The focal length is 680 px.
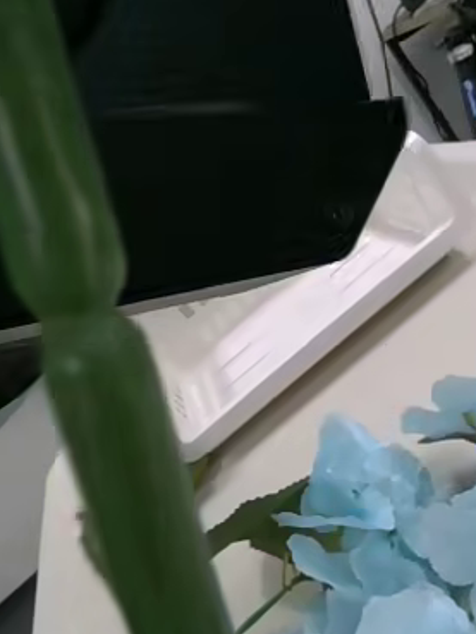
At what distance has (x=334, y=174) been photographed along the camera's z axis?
0.262 feet

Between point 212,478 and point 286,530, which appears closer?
point 286,530

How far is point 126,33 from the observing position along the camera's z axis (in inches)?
2.87

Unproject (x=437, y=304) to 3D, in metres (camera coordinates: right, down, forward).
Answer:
(0.177, -0.010, 0.600)

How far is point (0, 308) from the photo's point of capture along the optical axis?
0.200 feet

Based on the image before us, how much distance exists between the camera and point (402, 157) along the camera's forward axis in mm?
657

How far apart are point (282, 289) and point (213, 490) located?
31.9 cm

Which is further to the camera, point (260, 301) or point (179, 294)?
point (260, 301)

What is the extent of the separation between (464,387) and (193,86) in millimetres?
273

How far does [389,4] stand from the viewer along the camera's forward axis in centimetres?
226.4

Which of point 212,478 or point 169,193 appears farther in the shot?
point 212,478

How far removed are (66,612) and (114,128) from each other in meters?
0.64

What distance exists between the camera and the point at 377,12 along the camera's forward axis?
7.483ft

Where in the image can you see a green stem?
(74, 359)

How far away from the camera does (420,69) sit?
2.39 meters

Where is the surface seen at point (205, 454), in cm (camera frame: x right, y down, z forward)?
(-3.1, 13.2, 64.3)

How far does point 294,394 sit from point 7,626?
2232mm

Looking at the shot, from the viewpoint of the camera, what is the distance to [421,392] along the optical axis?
20.21 inches
